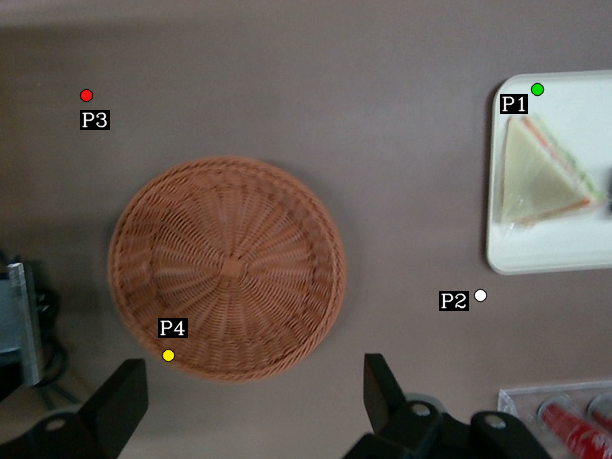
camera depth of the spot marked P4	48.4 centimeters.
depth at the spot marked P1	48.8 centimeters.
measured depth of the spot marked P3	45.9 centimeters.
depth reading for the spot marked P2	54.3 centimeters.
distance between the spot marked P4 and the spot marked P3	34.6 centimeters.
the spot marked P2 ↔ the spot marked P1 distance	29.1 centimeters.
